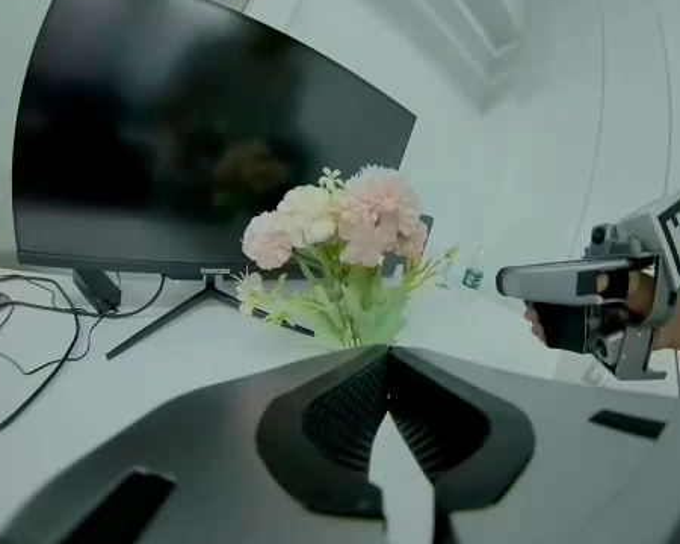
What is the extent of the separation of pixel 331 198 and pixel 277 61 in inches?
9.89

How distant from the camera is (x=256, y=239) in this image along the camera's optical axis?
155 mm

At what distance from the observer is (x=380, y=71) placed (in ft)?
1.621

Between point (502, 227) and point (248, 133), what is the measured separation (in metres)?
0.994

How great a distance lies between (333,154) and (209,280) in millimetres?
322

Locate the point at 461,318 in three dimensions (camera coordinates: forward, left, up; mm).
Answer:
(618, -356, -148)

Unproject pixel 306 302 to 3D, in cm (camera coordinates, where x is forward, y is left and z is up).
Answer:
(20.8, 3.0, -2.8)

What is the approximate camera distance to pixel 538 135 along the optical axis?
622mm

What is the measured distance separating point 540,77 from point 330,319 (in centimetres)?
130.6

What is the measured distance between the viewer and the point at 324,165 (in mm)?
345

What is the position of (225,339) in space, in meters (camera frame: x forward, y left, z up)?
(0.364, 0.186, -0.110)

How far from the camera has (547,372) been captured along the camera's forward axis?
40.3 cm

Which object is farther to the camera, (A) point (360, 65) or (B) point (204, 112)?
(A) point (360, 65)

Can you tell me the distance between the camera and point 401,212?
0.493 ft

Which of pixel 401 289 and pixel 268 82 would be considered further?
pixel 268 82

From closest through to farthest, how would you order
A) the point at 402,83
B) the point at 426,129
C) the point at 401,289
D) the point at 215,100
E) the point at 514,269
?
the point at 514,269 → the point at 401,289 → the point at 215,100 → the point at 402,83 → the point at 426,129

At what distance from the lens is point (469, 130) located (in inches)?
30.53

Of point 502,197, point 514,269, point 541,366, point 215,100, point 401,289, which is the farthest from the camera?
point 502,197

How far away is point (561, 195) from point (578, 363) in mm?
689

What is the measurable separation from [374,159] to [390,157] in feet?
0.139

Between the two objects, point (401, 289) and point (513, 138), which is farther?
point (513, 138)

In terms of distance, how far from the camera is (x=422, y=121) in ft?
2.086

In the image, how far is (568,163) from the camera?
548mm
